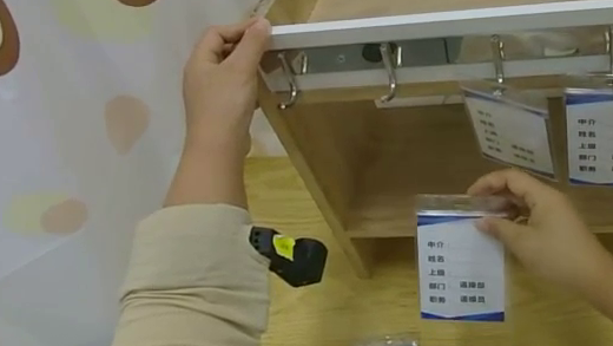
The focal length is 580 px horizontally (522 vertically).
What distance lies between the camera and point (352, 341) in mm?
661

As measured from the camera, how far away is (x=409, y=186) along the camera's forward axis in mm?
660

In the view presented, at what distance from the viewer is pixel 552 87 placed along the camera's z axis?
1.281ft

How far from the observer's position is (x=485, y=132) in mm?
452

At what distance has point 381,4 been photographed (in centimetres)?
51.7

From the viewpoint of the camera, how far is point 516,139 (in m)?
0.432

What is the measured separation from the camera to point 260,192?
857 millimetres

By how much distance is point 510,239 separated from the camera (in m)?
0.408

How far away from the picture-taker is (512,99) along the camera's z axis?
0.379 m

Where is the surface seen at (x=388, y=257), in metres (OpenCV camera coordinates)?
(0.097, 0.109, 0.706)
